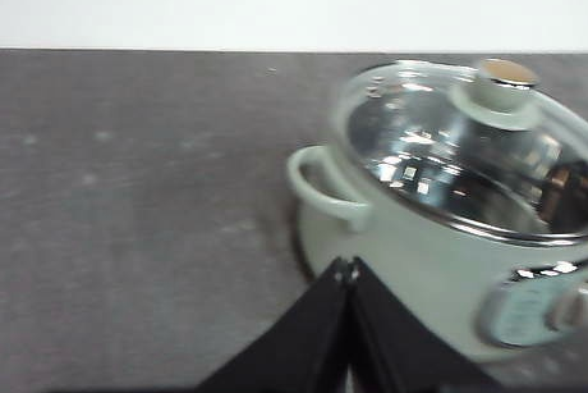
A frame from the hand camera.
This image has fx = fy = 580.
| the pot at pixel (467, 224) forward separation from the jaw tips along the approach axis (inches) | 8.0 |
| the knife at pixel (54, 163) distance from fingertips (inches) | Not in frame |
